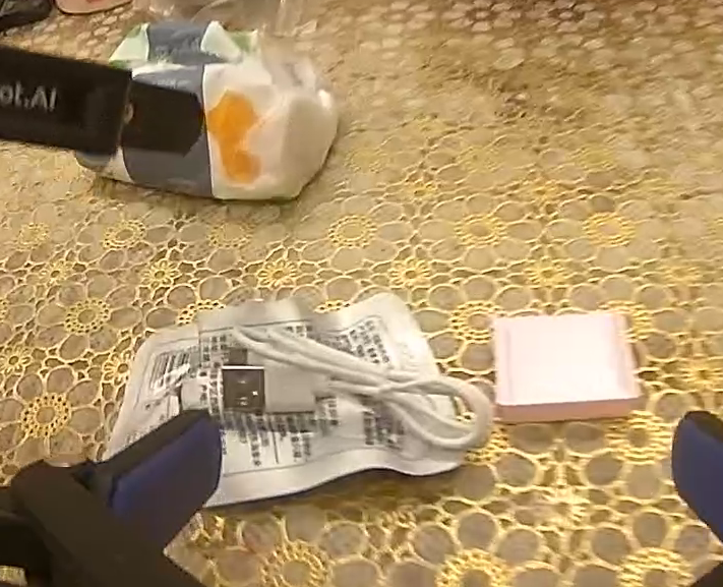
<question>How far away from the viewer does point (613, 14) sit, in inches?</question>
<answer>15.8 in.</answer>
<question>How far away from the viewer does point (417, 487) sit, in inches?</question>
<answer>8.5 in.</answer>
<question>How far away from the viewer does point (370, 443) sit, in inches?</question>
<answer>8.4 in.</answer>
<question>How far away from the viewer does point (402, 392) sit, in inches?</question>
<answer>8.7 in.</answer>
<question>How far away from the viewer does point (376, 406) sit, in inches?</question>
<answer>8.7 in.</answer>
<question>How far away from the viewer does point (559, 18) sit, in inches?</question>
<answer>15.8 in.</answer>
